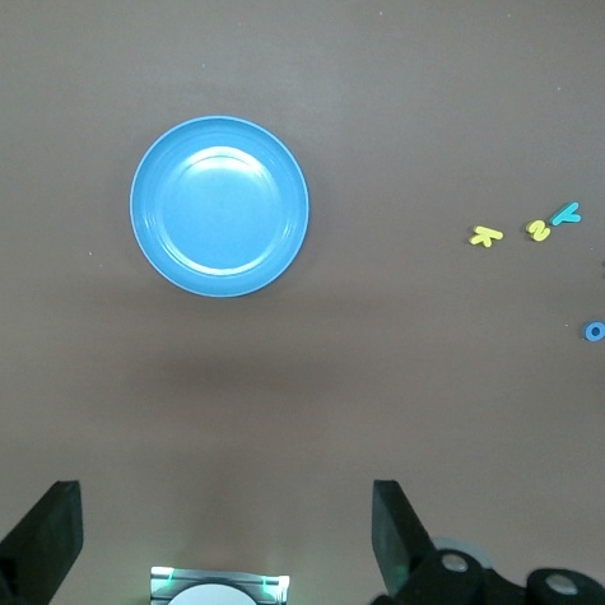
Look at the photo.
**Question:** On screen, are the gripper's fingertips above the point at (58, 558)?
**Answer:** Yes.

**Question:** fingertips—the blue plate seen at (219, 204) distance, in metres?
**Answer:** Estimated at 0.434 metres.

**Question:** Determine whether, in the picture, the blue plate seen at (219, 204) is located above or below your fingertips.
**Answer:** In the picture, the blue plate seen at (219, 204) is above the fingertips.

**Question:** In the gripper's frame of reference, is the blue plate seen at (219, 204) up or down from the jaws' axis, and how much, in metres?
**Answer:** The gripper should go 0.141 metres up.

